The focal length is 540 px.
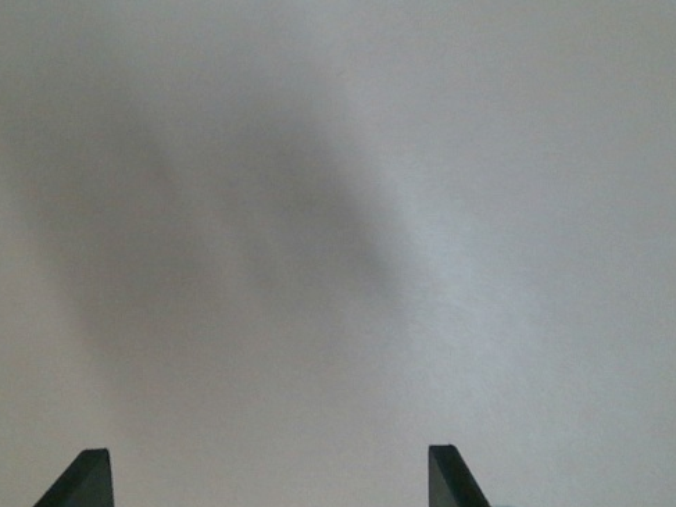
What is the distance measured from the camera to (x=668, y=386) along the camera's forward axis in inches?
15.67

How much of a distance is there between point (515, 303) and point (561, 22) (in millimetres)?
204

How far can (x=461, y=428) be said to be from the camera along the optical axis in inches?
16.16

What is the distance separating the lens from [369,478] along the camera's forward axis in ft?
1.368

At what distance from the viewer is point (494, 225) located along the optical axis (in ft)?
1.317

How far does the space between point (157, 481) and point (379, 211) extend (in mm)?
283

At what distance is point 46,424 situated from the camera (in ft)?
1.422

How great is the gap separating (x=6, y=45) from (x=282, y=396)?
1.185 feet

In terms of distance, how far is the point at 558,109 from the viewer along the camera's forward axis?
394 millimetres

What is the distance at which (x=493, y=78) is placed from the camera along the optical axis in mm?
396

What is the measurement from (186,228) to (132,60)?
0.138 meters

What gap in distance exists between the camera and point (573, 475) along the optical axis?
405 mm

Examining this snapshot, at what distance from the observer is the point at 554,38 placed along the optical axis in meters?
0.392

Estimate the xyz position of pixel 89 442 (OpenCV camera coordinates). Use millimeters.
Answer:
(-207, 157, 433)

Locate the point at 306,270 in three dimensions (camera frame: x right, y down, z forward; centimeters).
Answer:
(-2.5, 1.3, 41.2)

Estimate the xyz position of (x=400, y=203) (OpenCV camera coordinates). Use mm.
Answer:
(46, -37, 405)

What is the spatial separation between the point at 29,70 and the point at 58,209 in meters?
0.115

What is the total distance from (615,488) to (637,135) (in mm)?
257
